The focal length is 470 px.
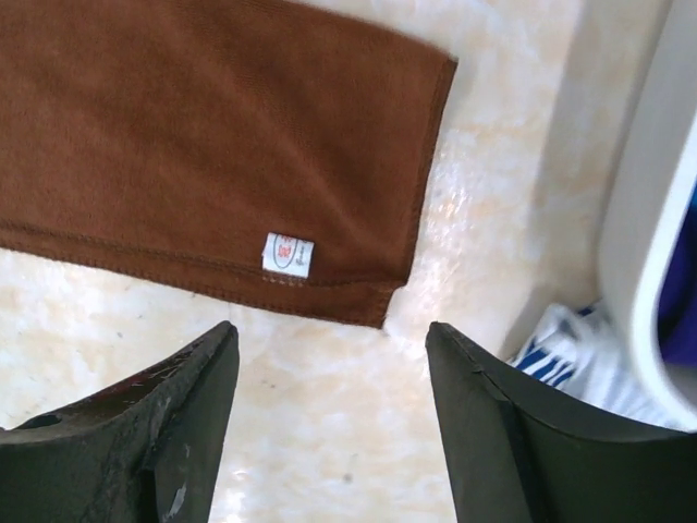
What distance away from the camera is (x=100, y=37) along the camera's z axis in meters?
0.23

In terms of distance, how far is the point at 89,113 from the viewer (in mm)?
232

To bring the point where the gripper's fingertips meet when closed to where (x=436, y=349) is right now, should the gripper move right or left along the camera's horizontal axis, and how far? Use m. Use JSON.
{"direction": "right", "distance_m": 0.029}

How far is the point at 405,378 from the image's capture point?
273 mm

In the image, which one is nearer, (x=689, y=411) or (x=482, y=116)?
(x=689, y=411)

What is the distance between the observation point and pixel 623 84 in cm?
23.3

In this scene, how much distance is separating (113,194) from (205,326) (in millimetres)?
85

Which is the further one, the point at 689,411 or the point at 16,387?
the point at 16,387

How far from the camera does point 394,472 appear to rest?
28.8 cm

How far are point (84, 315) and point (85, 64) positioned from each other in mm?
134

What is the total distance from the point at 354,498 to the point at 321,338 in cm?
11.0

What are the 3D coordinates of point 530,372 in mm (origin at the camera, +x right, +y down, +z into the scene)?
(97, 59, 248)

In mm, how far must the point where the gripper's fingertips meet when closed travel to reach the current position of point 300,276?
106

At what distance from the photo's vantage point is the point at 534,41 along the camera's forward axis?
229 mm

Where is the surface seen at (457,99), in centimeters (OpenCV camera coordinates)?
(5.5, -8.1, 23.6)

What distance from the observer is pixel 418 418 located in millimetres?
279

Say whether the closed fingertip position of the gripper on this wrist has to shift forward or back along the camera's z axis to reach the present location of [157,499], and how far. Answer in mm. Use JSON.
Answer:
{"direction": "back", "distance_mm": 67}

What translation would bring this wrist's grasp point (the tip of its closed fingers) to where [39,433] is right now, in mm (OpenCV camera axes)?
(-39, 2, -85)

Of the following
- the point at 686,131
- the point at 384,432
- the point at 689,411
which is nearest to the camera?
the point at 686,131

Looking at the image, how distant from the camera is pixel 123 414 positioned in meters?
0.08

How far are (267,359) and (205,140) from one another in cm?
12.5

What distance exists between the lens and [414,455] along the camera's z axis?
286 millimetres

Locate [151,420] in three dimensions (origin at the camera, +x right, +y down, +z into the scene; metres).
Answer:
(-0.033, 0.027, 0.080)

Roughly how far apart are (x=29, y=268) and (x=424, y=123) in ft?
0.75

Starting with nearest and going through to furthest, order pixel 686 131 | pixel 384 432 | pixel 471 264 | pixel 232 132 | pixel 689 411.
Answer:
pixel 686 131
pixel 689 411
pixel 232 132
pixel 471 264
pixel 384 432

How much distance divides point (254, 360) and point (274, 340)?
0.057 feet

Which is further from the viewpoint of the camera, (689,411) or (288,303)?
(288,303)
